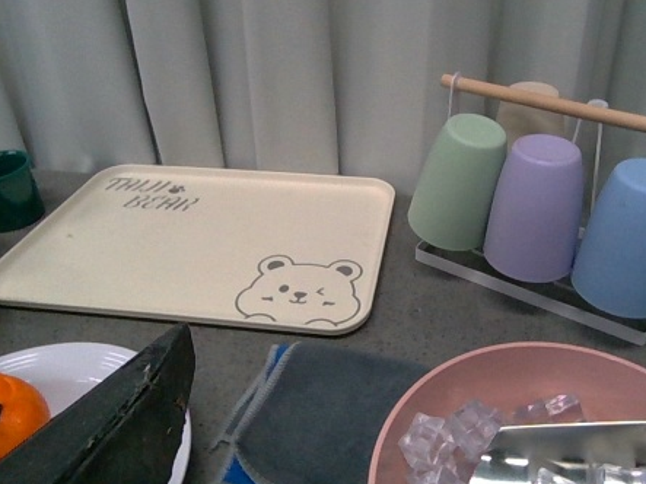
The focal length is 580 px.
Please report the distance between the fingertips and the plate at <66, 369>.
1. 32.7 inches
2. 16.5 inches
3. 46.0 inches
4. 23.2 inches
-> 2.
